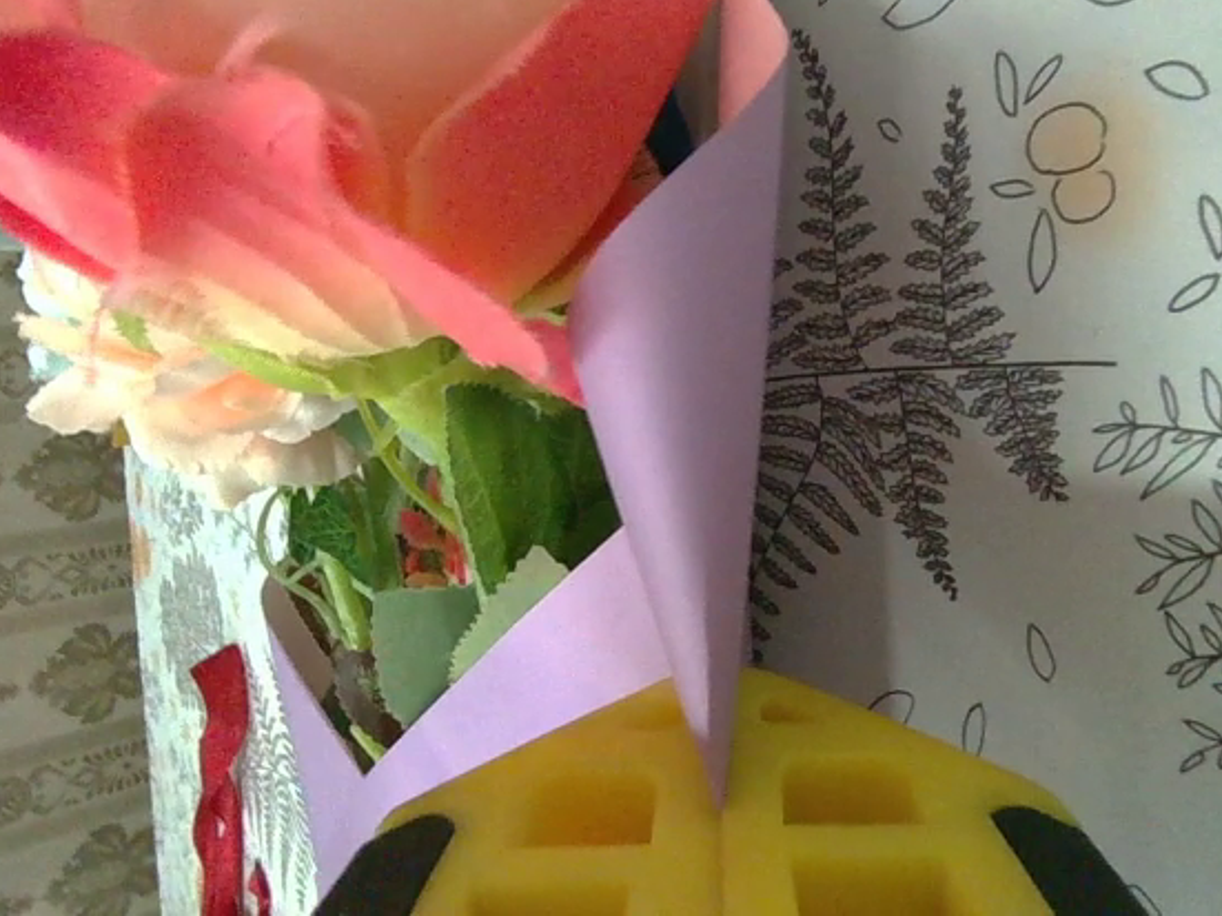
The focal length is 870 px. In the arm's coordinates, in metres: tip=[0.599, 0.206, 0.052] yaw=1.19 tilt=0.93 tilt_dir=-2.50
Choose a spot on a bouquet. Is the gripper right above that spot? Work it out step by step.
Bouquet: at (662, 362)
Spot straight below the gripper: (892, 650)
Error right in the image ≈ 0.010 m (as if seen from straight overhead; perspective puts the point's pixel left of the landing spot)
Error up in the image ≈ 0.037 m
Image right, in the arm's axes = (cos(yaw), sin(yaw)) = (cos(1.19), sin(1.19)) = (0.372, 0.928)
Image up, in the arm's axes = (-sin(yaw), cos(yaw)) = (-0.928, 0.372)
Move = error right × image right + error up × image up = 0.010 × (0.372, 0.928) + 0.037 × (-0.928, 0.372) = (-0.031, 0.023) m
Goal = tip + move = (0.599, 0.206) + (-0.031, 0.023) = (0.568, 0.229) m
Distance to move = √((-0.031)² + 0.023²) = 0.039 m
Lined up (within 0.02 m)? 0.039 ≥ 0.02, so no
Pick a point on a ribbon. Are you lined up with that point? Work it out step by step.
Ribbon: at (218, 786)
Spot straight below the gripper: (892, 650)
Error right in the image ≈ -0.354 m
Error up in the image ≈ -0.138 m
Image right, in the arm's axes = (cos(yaw), sin(yaw)) = (cos(1.19), sin(1.19)) = (0.372, 0.928)
Image up, in the arm's axes = (-sin(yaw), cos(yaw)) = (-0.928, 0.372)
Move = error right × image right + error up × image up = -0.354 × (0.372, 0.928) + (-0.138) × (-0.928, 0.372) = (-0.004, -0.380) m
Goal = tip + move = (0.599, 0.206) + (-0.004, -0.380) = (0.595, -0.174) m
Distance to move = √((-0.004)² + (-0.380)²) = 0.380 m
Lined up (within 0.02 m)? 0.380 ≥ 0.02, so no
